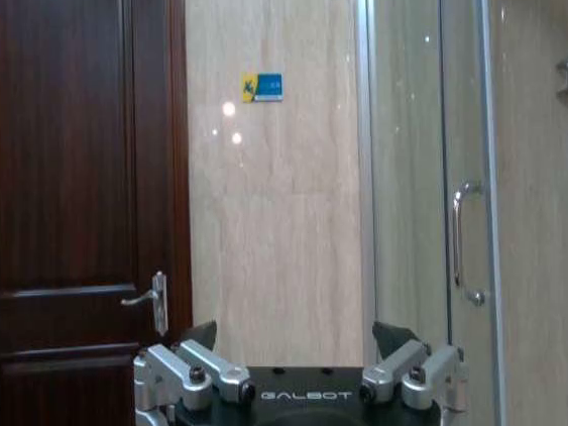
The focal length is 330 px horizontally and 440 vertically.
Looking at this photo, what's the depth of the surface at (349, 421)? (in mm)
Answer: 111mm
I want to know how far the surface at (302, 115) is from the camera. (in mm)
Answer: 974mm
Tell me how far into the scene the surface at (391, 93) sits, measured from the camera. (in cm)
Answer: 94.8cm
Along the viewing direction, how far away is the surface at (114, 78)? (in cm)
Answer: 101.0cm
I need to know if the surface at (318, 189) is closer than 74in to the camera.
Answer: yes
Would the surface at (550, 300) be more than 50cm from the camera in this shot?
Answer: yes
